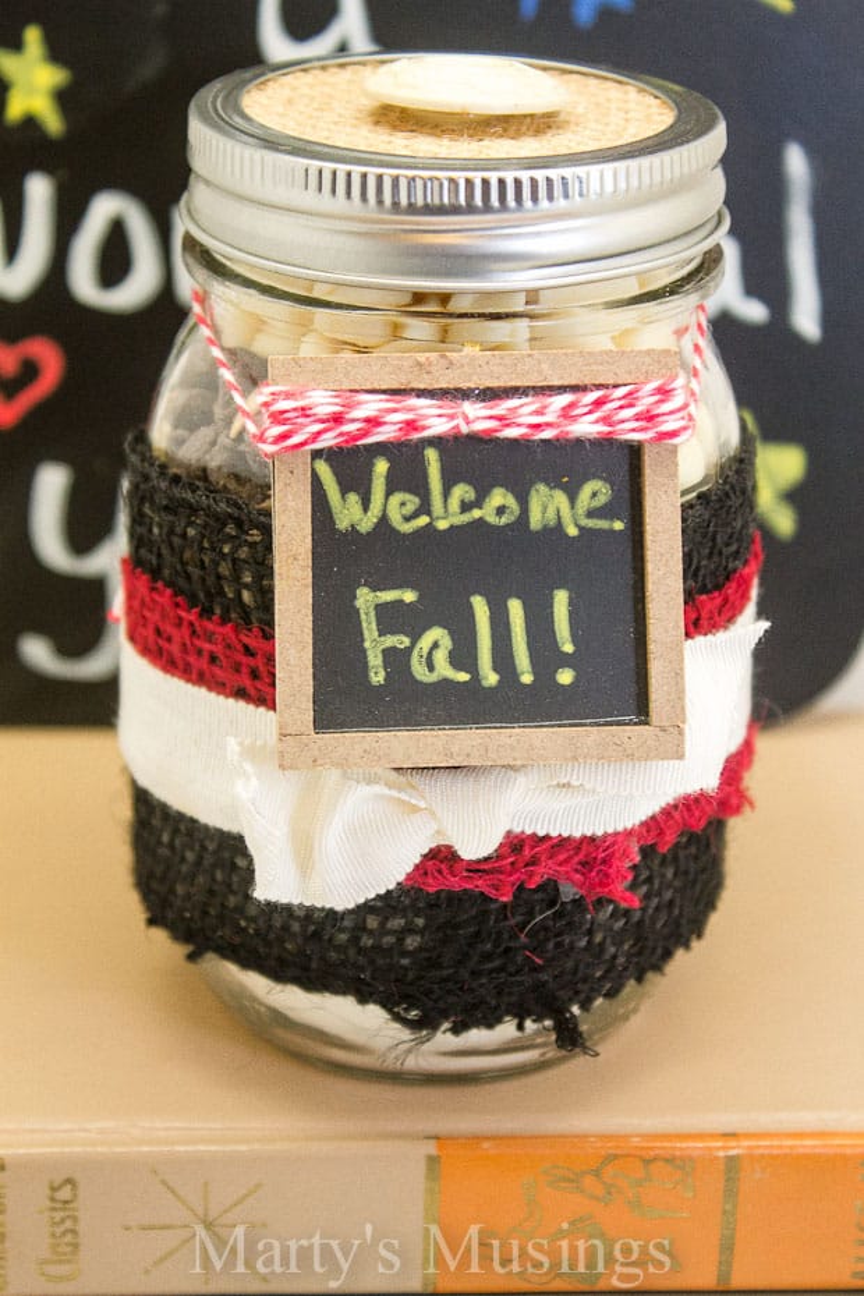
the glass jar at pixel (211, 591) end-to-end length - 14 centimetres
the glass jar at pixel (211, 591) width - 9 centimetres
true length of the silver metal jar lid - 7 centimetres
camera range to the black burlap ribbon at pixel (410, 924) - 34 centimetres
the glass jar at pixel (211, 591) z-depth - 33 centimetres
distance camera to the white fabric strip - 33 centimetres
